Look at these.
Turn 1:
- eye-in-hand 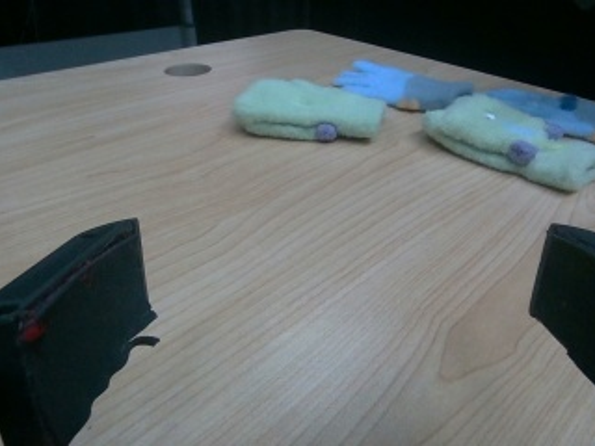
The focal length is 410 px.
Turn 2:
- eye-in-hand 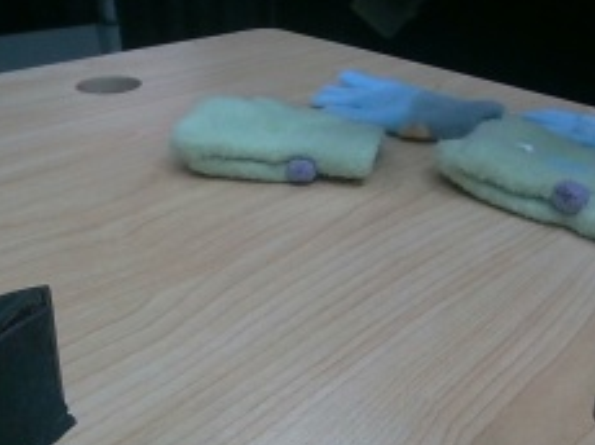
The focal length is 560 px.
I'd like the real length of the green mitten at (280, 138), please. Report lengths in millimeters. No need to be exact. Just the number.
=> 108
